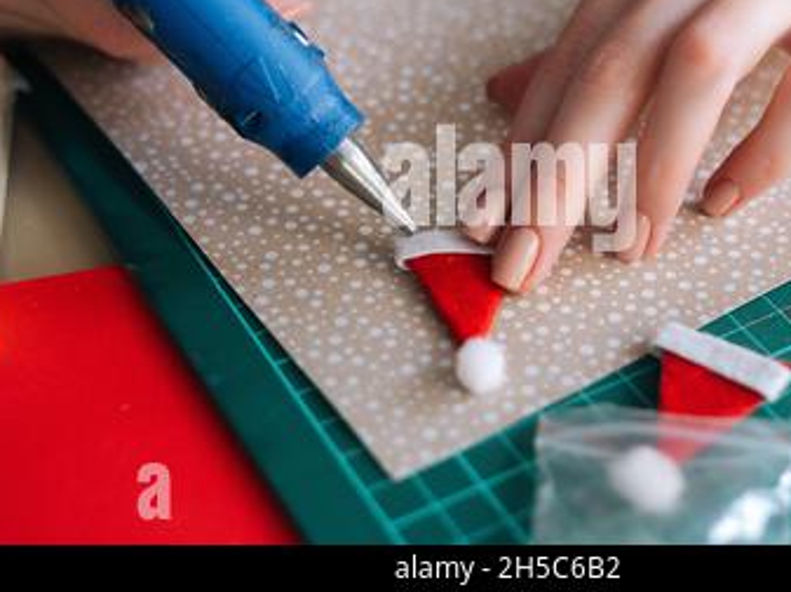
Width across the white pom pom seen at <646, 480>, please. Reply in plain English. 0.5 inches, roughly.
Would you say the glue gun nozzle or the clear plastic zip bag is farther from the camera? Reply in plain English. The glue gun nozzle, I'd say.
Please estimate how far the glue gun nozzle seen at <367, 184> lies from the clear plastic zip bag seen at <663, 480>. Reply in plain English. That's roughly 3.8 inches.
